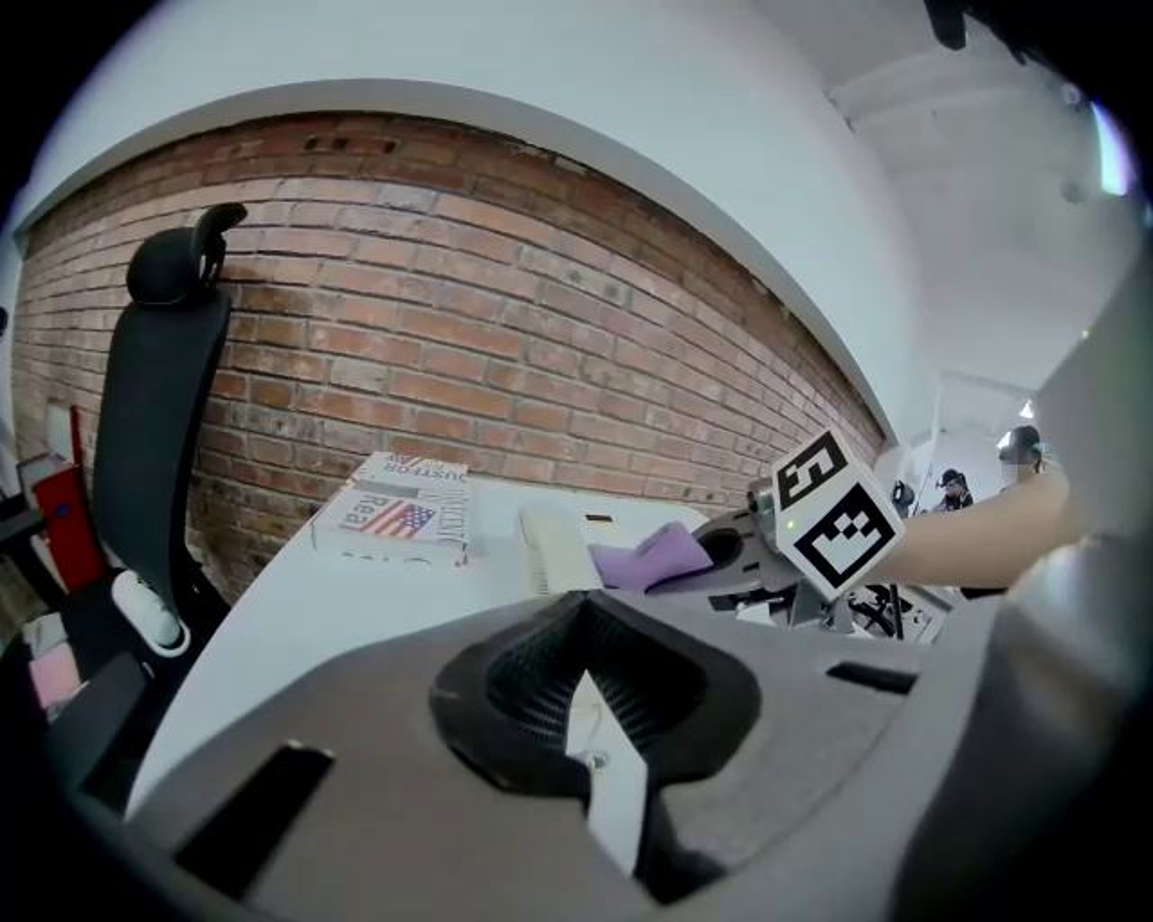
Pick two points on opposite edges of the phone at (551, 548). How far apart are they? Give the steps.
Real span ≈ 5.4 cm
Opposite edges: (528, 553), (586, 541)
Apparent span = √((586 − 528)² + (553 − 541)²) = 59 px
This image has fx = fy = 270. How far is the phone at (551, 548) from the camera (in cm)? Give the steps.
Depth = focal length × real span ÷ apparent span = 270 × 5.4 ÷ 59 = 24.7 cm
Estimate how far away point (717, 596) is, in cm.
17.3
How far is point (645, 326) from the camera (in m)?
0.573
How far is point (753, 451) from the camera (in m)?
0.826
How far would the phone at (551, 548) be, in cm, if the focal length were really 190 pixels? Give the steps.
Depth = focal length × real span ÷ apparent span = 190 × 5.4 ÷ 59 = 17.4 cm
